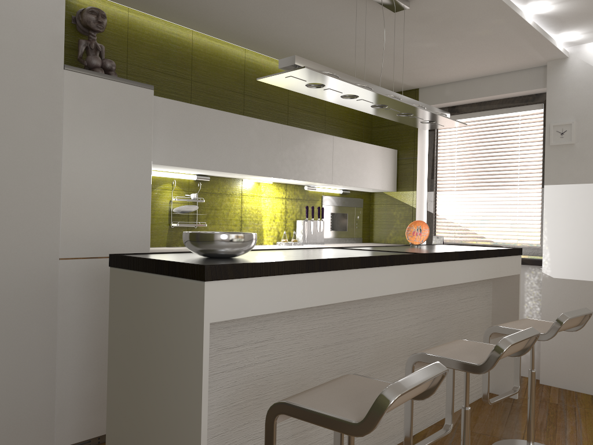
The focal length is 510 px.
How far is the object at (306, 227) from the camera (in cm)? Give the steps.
Endpoints: (306, 205), (306, 244)
Real span ≈ 34.5 cm
Span in the image = 244 − 205 = 39 px
Distance = focal length × real span / span in the image = 510 × 34.5 / 39 = 451.2 cm
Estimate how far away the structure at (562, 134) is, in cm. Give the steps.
Endpoints: (550, 133), (575, 133)
Real span ≈ 20.6 cm
Span in the image = 575 − 550 = 25 px
Distance = focal length × real span / span in the image = 510 × 20.6 / 25 = 420.2 cm
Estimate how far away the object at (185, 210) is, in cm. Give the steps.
Endpoints: (172, 210), (198, 208)
Real span ≈ 18.6 cm
Span in the image = √((198 − 172)² + (210 − 208)²) = 26 px
Distance = focal length × real span / span in the image = 510 × 18.6 / 26 = 364.8 cm
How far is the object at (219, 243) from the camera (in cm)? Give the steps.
Endpoints: (184, 244), (255, 244)
Real span ≈ 30.3 cm
Span in the image = 255 − 184 = 71 px
Distance = focal length × real span / span in the image = 510 × 30.3 / 71 = 217.6 cm
